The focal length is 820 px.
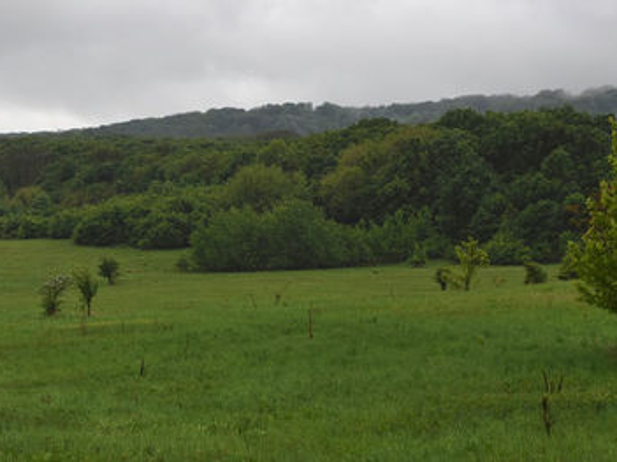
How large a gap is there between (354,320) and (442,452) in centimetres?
2045

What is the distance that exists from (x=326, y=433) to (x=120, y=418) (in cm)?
495

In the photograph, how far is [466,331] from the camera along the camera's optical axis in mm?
30155

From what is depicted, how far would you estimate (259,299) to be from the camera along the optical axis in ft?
181

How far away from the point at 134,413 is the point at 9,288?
58.4 m

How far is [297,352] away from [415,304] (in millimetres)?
14584

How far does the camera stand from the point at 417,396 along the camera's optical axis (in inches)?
770

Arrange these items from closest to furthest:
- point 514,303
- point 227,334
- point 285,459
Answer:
point 285,459 → point 227,334 → point 514,303

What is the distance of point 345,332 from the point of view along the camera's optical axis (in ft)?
103

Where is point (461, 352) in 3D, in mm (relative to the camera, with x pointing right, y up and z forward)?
(4911, -3891, 25873)

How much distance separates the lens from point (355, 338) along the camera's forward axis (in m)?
30.0

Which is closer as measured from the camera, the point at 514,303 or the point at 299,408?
the point at 299,408

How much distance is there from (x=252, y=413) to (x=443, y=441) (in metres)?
5.43

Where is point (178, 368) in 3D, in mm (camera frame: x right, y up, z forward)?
(-3818, -4146, 25791)

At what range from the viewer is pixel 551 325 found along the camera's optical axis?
30736mm

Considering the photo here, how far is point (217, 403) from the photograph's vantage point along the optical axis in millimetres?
20328

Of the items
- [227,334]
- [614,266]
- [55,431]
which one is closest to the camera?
[55,431]

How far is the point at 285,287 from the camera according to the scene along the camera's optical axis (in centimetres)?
6801

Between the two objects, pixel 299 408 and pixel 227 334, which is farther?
pixel 227 334

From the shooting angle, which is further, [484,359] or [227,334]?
[227,334]

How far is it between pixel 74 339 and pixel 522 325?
17.1 metres

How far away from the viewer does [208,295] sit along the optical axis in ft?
198

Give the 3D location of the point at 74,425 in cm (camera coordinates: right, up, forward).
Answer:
(-484, -413, 1842)
